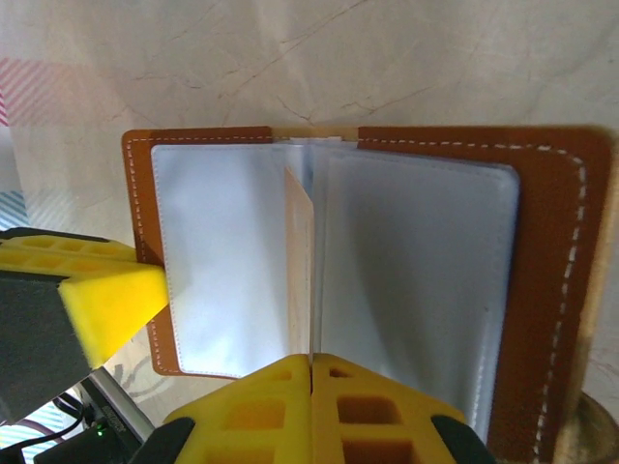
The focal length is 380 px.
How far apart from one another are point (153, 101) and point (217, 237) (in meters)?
0.097

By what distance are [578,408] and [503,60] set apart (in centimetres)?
7.3

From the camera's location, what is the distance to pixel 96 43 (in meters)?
0.227

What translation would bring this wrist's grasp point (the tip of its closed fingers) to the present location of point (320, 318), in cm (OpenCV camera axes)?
(0.3, -0.9, 2.5)

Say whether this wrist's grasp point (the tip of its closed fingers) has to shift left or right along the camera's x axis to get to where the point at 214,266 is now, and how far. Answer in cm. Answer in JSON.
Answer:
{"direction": "left", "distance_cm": 3.6}

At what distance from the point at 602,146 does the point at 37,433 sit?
1.625 ft

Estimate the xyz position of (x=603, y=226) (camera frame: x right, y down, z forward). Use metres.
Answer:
(0.050, -0.001, 0.064)

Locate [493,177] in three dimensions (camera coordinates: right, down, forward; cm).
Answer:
(3.6, -1.1, 7.2)

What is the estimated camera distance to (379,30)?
0.098 meters

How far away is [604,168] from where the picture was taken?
0.062m

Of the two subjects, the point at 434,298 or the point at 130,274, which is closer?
the point at 434,298

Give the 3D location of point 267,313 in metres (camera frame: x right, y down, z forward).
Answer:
(-0.014, 0.030, 0.141)

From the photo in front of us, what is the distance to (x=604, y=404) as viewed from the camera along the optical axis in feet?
0.261

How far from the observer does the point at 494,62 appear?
3.20 inches

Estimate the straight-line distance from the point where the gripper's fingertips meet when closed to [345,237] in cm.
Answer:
3.7

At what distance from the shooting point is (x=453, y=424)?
6.0 cm

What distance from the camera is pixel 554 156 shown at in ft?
0.217

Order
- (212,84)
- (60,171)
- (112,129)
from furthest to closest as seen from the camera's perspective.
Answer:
(60,171) → (112,129) → (212,84)

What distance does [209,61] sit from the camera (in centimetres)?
15.2

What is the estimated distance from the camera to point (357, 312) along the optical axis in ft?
0.351

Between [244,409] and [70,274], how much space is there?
0.094 meters

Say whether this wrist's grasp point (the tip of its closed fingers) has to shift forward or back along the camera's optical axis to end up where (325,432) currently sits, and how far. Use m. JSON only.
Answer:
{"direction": "back", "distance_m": 0.034}

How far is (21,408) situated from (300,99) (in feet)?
0.466

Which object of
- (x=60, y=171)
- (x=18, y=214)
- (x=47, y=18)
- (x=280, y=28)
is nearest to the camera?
(x=280, y=28)

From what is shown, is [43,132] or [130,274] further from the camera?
[43,132]

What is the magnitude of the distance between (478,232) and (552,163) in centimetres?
1.8
